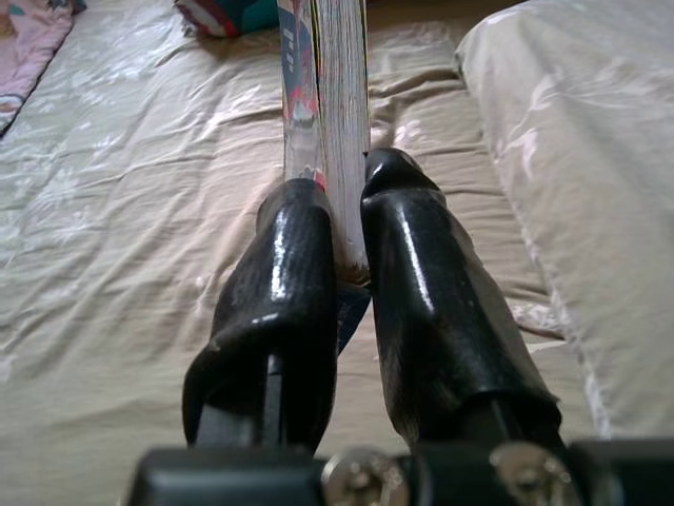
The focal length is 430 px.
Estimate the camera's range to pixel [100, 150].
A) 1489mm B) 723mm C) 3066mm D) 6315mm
B
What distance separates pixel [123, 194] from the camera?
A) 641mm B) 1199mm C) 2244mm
A
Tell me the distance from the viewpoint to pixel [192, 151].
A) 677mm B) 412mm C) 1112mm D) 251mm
A
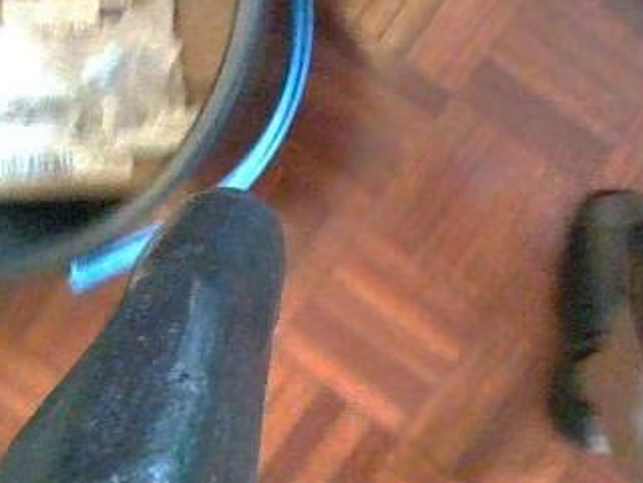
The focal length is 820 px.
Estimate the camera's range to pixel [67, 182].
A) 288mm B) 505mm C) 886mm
B
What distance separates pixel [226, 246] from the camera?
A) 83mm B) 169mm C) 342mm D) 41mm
A
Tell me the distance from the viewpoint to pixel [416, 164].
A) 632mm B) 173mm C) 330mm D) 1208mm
A
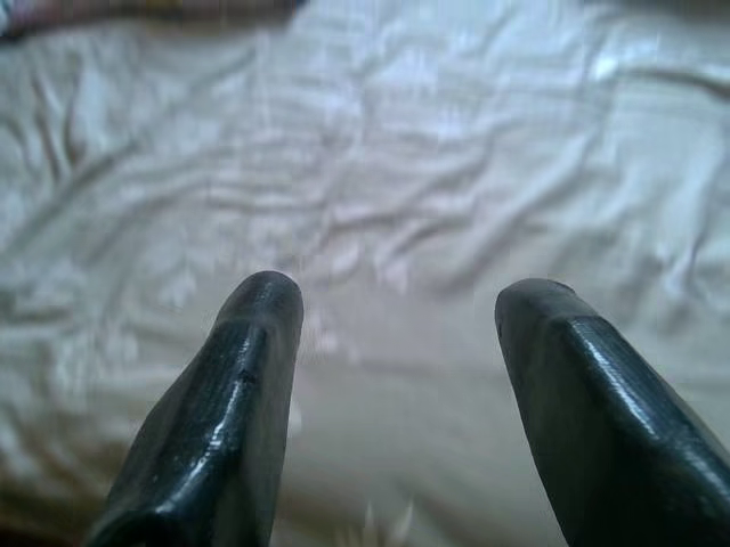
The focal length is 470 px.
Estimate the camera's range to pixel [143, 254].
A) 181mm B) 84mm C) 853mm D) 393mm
D
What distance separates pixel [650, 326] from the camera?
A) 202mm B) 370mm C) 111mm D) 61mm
B
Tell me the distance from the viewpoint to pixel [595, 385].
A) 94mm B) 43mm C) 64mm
C
